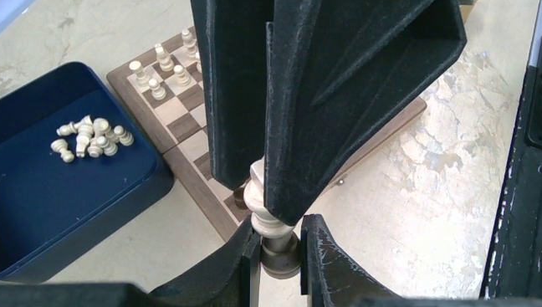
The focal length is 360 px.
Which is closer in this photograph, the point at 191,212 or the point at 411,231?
the point at 411,231

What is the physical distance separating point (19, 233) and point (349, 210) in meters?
0.36

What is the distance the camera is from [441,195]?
40.3 centimetres

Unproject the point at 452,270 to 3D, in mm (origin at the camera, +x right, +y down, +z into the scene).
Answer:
(196, 127, 365)

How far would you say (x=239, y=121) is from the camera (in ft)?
0.40

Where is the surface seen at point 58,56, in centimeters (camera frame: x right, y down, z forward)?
(-28.9, -13.2, 52.4)

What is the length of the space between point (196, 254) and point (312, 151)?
323 mm

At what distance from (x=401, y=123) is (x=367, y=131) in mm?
340

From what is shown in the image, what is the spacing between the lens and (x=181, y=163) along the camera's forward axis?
41.2 centimetres

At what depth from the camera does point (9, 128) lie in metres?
0.46

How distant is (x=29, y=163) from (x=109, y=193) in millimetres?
109

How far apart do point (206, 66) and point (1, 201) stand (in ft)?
1.42

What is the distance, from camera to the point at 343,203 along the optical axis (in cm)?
40.6

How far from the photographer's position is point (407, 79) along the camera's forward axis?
10.8 centimetres

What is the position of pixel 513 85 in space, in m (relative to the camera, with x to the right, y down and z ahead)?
(0.334, -0.094, 0.462)

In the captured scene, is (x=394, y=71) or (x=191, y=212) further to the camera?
(x=191, y=212)

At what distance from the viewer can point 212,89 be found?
11.4 cm

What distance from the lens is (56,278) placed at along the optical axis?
392mm

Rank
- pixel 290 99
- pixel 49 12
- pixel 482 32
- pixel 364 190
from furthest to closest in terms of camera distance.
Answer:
pixel 49 12, pixel 482 32, pixel 364 190, pixel 290 99

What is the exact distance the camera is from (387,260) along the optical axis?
0.38 m

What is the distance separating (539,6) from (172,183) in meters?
0.60

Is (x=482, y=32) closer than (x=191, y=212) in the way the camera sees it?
No

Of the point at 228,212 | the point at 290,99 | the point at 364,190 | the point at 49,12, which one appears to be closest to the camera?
the point at 290,99
